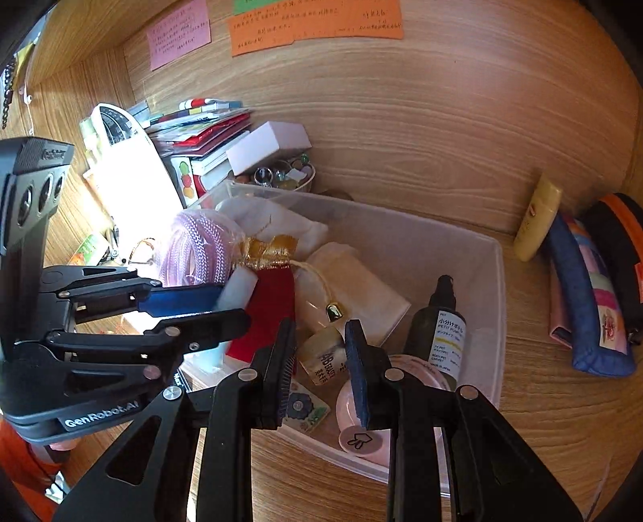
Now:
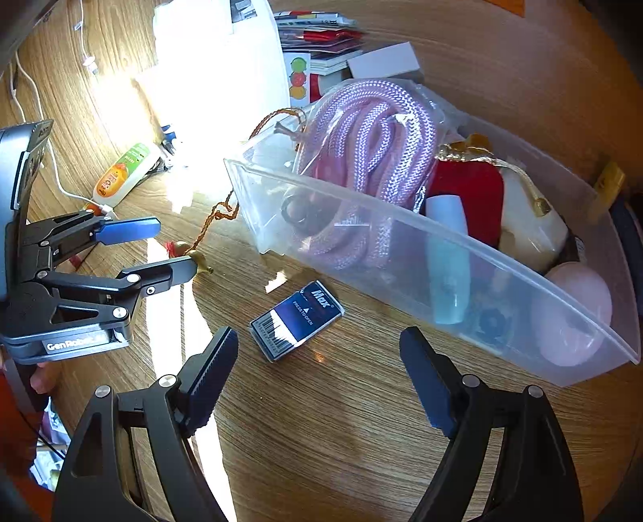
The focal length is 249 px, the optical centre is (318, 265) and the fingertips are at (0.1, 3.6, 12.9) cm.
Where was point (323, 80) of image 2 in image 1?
[204, 179]
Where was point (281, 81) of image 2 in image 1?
[170, 188]
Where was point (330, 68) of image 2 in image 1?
[206, 167]
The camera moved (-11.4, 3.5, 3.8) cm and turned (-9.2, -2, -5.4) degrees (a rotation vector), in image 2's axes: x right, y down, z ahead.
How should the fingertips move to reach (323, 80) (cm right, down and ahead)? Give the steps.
Match in image 1: (204, 179)
Lens distortion: too large to triangulate
Depth ~ 19.6 cm
Right of the camera ~ 0.6 cm
Down from the camera ~ -18.4 cm
From the fingertips = (right, down, depth) - fingertips = (0.6, -18.4, 19.6) - (0.1, 3.6, 12.9) = (0.5, -22.0, 6.7) cm
Is that point where the fingertips would close? no
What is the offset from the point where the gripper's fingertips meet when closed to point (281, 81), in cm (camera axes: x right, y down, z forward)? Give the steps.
Match in image 1: (170, 188)
Lens distortion: too large to triangulate
Depth ~ 18.5 cm
Right of the camera ~ -3.4 cm
Down from the camera ~ -17.4 cm
From the fingertips = (right, down, depth) - fingertips = (-3.4, -17.4, 18.5) - (0.1, 3.6, 12.9) = (-3.5, -21.0, 5.6) cm
Is that point where the fingertips would close? no
